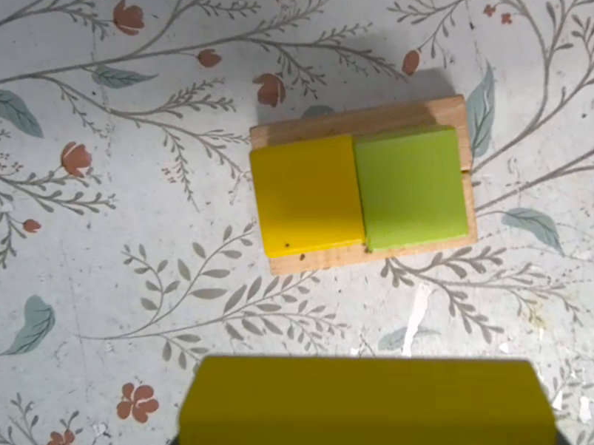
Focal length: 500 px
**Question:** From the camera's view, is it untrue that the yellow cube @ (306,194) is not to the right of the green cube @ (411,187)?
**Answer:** no

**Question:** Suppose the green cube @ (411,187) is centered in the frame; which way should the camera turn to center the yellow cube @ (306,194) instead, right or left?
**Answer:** left

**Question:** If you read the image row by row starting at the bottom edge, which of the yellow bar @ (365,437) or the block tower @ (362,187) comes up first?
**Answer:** the yellow bar

